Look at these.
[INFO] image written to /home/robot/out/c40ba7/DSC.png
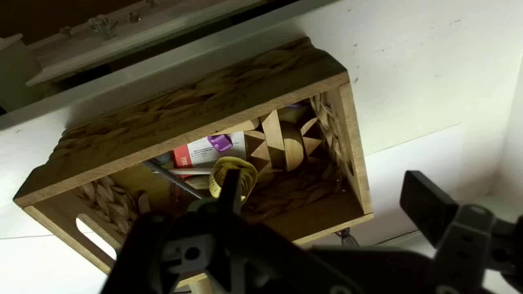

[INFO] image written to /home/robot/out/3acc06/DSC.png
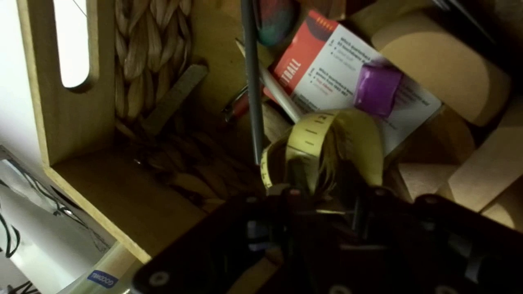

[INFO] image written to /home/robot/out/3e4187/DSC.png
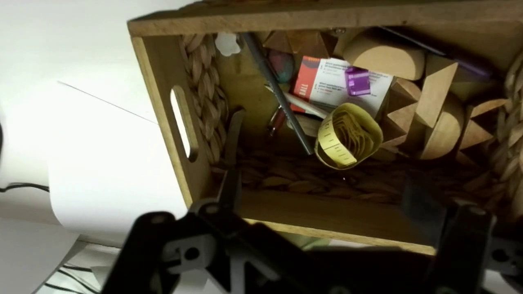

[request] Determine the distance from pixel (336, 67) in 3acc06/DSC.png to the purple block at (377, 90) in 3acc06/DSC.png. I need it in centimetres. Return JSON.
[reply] {"estimate_cm": 3.1}
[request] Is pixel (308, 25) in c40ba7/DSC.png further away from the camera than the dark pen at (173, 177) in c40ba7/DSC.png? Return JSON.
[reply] {"estimate": false}
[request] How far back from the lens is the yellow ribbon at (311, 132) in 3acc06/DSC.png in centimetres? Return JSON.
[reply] {"estimate_cm": 15.2}
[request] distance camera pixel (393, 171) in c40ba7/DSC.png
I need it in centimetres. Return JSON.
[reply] {"estimate_cm": 48.7}
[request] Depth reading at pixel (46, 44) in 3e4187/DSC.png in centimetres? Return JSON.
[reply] {"estimate_cm": 38.5}
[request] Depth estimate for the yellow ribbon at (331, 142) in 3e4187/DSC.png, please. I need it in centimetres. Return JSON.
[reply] {"estimate_cm": 28.4}
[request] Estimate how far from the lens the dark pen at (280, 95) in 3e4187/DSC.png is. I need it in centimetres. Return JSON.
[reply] {"estimate_cm": 30.1}
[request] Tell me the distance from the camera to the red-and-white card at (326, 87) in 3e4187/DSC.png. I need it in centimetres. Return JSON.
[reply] {"estimate_cm": 30.6}
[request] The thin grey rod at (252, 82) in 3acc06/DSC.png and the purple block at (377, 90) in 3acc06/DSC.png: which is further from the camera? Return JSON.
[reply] {"estimate": "thin grey rod"}
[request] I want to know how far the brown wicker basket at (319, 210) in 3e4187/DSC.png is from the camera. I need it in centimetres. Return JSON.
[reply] {"estimate_cm": 28.8}
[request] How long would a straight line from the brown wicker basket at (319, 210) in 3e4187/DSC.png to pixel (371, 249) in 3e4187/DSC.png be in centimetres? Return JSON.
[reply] {"estimate_cm": 19.4}
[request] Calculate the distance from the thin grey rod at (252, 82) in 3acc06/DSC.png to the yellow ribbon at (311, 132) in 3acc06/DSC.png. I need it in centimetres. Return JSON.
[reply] {"estimate_cm": 5.9}
